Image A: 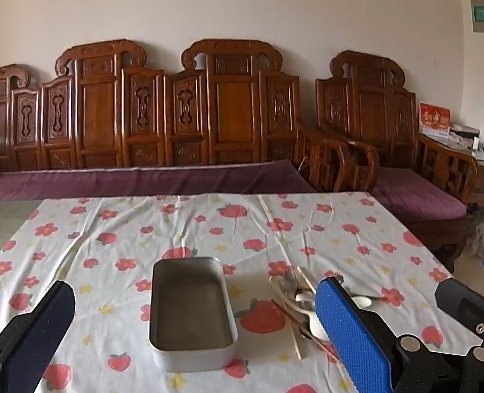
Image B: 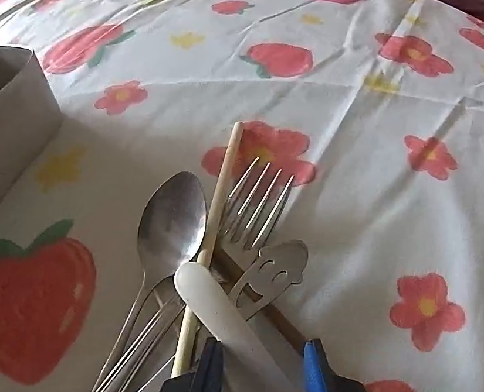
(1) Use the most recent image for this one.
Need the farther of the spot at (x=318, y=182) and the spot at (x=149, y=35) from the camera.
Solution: The spot at (x=149, y=35)
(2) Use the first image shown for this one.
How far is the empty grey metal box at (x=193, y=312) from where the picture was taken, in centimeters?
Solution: 48 cm
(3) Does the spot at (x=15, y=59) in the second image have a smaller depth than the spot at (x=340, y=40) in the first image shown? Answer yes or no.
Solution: Yes
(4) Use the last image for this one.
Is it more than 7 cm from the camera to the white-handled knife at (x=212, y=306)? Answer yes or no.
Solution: Yes
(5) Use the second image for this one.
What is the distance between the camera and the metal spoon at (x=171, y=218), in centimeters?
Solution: 16 cm
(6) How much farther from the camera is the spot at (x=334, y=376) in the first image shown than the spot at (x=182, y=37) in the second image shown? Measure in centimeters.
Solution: 10 cm
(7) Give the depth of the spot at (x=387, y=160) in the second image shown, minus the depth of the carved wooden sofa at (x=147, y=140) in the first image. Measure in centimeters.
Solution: -126 cm
